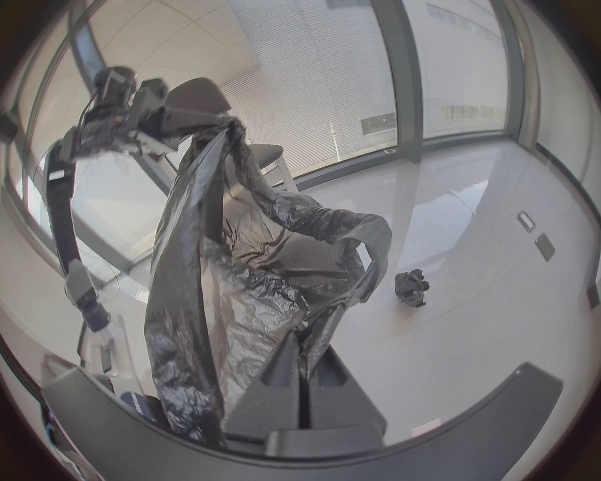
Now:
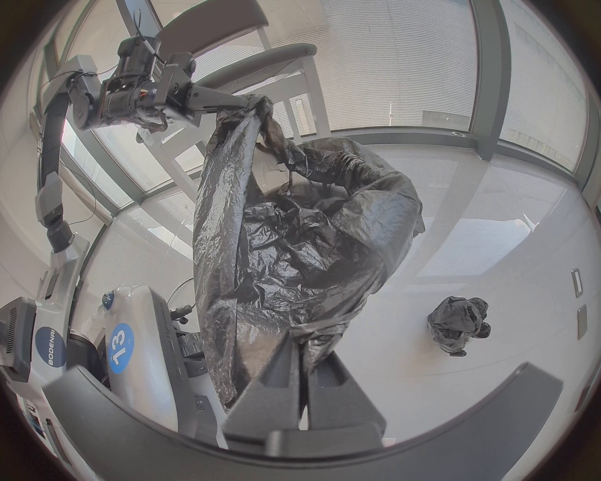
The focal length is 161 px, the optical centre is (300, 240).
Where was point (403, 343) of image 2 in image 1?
[387, 313]
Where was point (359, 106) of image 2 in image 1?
[309, 155]
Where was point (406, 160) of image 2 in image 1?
[354, 188]
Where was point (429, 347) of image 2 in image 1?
[405, 309]
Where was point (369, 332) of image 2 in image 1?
[363, 314]
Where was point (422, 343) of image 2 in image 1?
[399, 308]
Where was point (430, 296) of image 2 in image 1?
[394, 278]
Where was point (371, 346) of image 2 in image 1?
[368, 322]
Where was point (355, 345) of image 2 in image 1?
[357, 325]
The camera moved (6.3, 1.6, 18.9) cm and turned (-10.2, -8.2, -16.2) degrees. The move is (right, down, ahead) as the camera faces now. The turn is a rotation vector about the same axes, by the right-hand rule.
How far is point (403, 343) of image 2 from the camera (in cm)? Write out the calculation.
In image 1: (387, 313)
Lens distortion: too large to triangulate
Depth ≈ 27.2 cm
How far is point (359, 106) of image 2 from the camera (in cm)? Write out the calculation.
In image 1: (309, 155)
Lens distortion: too large to triangulate
Depth ≈ 60.9 cm
